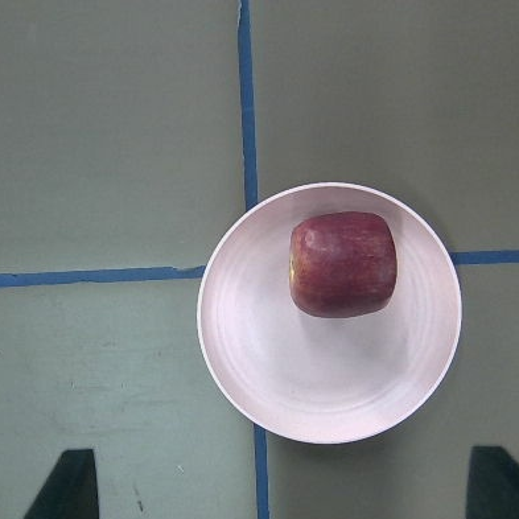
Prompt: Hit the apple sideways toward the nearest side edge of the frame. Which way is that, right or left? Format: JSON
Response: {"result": "right"}

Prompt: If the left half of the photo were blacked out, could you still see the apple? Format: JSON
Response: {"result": "yes"}

